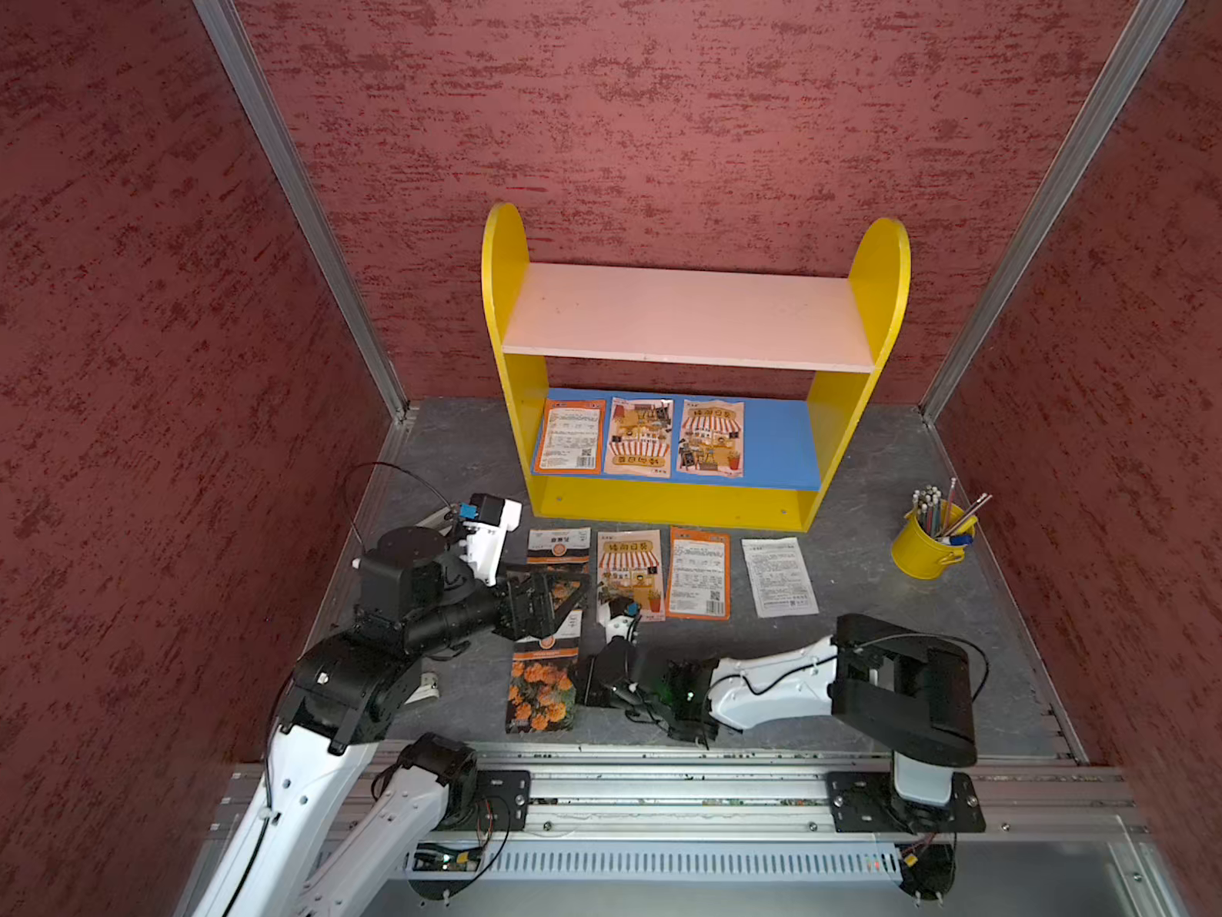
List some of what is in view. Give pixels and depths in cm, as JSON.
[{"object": "yellow pen holder cup", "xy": [923, 557], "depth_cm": 91.1}]
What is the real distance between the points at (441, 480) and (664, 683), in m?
0.659
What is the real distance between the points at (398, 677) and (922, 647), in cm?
45.2
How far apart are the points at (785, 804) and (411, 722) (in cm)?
54.5
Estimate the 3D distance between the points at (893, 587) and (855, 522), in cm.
13.5
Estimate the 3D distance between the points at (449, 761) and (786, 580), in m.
0.587
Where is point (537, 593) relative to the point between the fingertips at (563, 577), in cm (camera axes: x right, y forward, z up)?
-1.5, -8.2, 0.1
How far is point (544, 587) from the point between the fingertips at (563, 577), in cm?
10.1
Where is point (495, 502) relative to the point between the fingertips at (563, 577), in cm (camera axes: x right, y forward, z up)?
-6.2, -6.8, 9.3
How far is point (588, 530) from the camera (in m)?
1.024
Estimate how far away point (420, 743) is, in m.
0.678
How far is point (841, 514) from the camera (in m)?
1.059
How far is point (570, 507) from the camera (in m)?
1.046
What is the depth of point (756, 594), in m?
0.954
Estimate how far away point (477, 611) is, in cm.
54.8
